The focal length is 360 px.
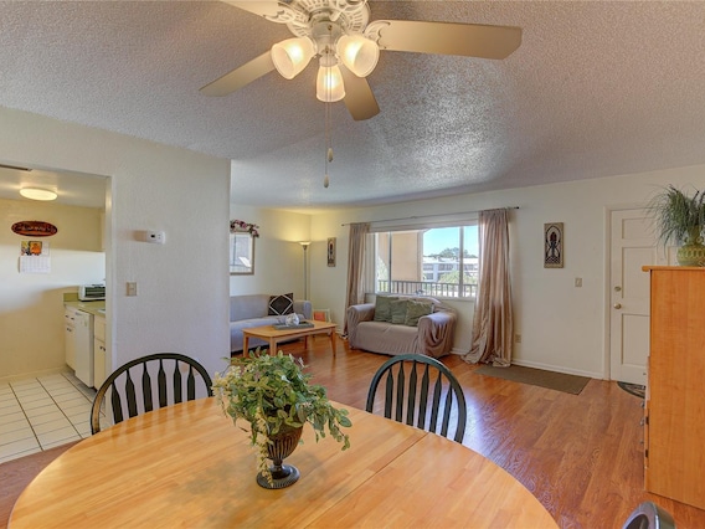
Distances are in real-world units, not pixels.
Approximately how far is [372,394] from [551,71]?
1.84 metres

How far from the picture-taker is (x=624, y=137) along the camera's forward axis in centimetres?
280

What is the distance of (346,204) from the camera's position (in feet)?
19.7

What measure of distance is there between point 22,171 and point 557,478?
462 cm

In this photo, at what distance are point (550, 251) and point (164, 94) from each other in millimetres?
4328

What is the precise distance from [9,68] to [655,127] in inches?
157

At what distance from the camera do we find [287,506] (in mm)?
914

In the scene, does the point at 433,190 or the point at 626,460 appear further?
the point at 433,190

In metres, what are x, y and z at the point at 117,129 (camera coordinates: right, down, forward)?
(-1.71, -0.97, 2.54)

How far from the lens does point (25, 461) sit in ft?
7.46

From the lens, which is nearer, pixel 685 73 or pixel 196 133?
pixel 685 73

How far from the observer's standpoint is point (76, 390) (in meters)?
3.58

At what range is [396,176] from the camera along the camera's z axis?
4051 millimetres

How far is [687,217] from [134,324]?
3.76 meters

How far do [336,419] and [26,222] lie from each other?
16.1 feet

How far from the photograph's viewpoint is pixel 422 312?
5.12 metres

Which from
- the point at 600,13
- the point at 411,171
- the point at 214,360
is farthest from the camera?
the point at 411,171

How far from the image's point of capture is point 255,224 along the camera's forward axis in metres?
6.26

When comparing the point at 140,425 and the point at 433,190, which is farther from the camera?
the point at 433,190

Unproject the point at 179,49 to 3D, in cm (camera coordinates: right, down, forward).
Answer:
(-79, -98, 160)

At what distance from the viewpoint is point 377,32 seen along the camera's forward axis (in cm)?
113

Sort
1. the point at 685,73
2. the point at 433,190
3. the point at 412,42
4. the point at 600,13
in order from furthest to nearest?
1. the point at 433,190
2. the point at 685,73
3. the point at 600,13
4. the point at 412,42

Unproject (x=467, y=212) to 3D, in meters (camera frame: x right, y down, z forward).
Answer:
(1.62, -0.73, 5.07)
